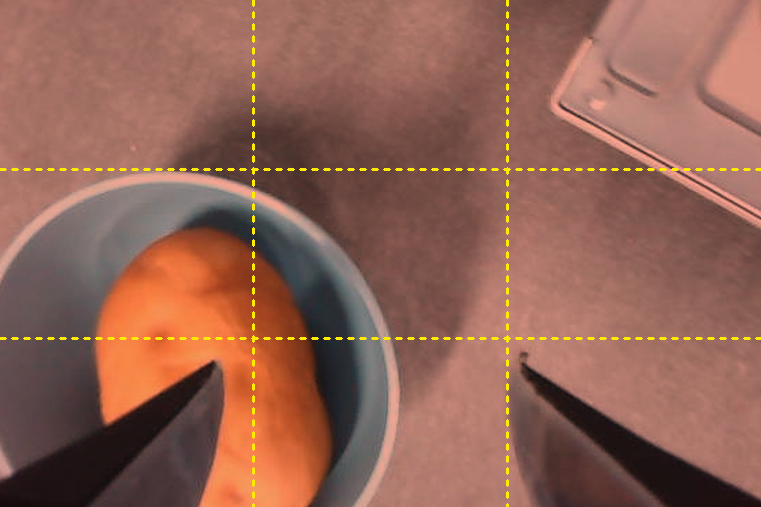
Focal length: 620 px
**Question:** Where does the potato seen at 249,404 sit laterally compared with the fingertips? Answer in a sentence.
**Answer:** The lateral offset of the potato seen at 249,404 from the gripper fingertips is 32 mm left.

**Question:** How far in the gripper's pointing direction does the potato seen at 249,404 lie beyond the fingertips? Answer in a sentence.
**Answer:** Along the gripper's pointing direction, the potato seen at 249,404 lies ahead of the fingertips by 22 mm.

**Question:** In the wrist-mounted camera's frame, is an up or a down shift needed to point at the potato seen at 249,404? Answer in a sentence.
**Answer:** In the gripper's camera frame, the direction toward the potato seen at 249,404 is down.

